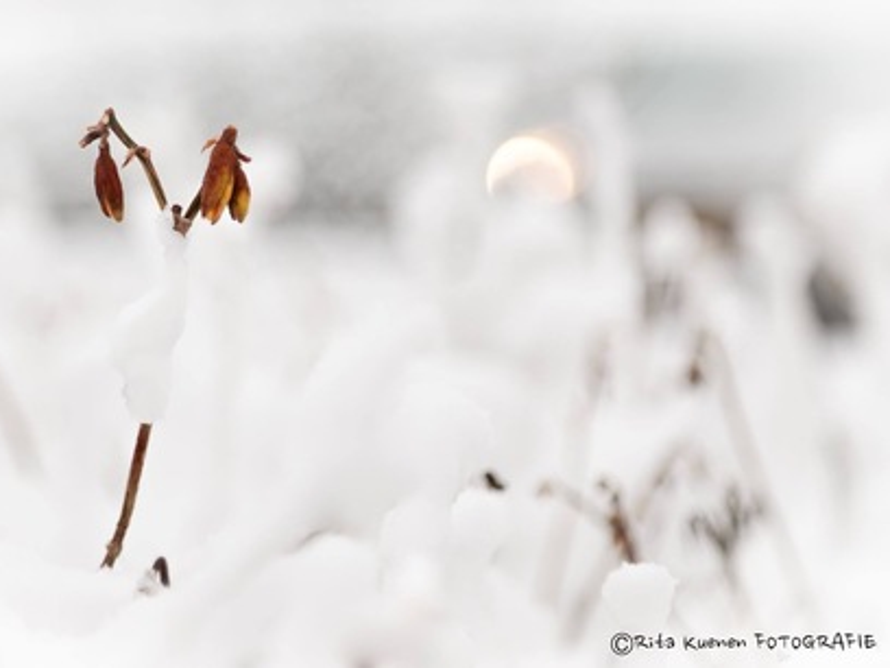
- Depth estimate for the dried seed pod @ (225, 180), please. Use mm. A rough figure will do.
- Looking through the camera, the dried seed pod @ (225, 180) is about 496 mm away.
- what is distance of the snow-covered plant @ (166, 297) to the camera
Use mm. A rough figure will do.
- Looking through the camera, the snow-covered plant @ (166, 297) is about 476 mm away.
- what is distance between point (398, 341) and point (214, 457)
Use mm. A rough figure will do.
- The segment joining point (398, 341) and point (214, 457) has a length of 83 mm.
- need distance the dried seed pod @ (225, 180) to point (476, 546)
Use mm. A rough figure will do.
- As the crow flies, the dried seed pod @ (225, 180) to point (476, 546) is 98 mm.
- Give me the range from the camera to point (64, 420). Use mm. A rough figure will do.
- Point (64, 420) has a depth from the camera of 692 mm.
- Is point (214, 457) nearer to the camera than the thin plant stem @ (129, 496), or the other way round?
- Comparing the thin plant stem @ (129, 496) and point (214, 457), the smaller distance from the camera belongs to the thin plant stem @ (129, 496).
- Please give distance of the snow-covered plant @ (166, 297) from the thin plant stem @ (129, 496). Use mm. A rough figure will do.
- From the snow-covered plant @ (166, 297) to the thin plant stem @ (129, 496) it is 45 mm.
